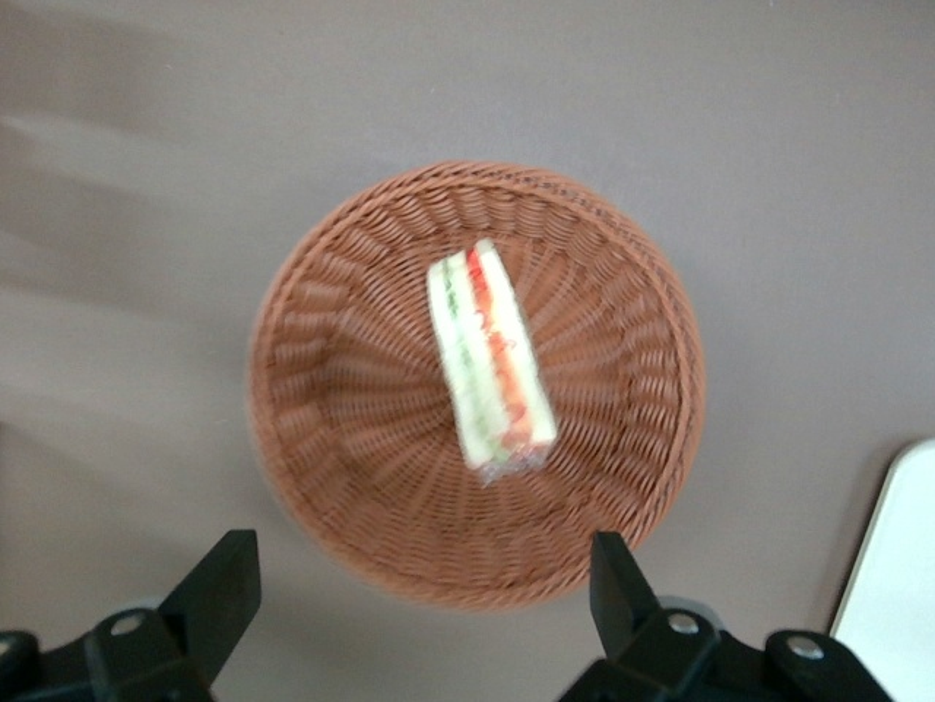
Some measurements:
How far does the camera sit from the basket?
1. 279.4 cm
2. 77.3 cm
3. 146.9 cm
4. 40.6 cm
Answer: 4
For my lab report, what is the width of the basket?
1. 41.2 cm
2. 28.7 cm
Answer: 2
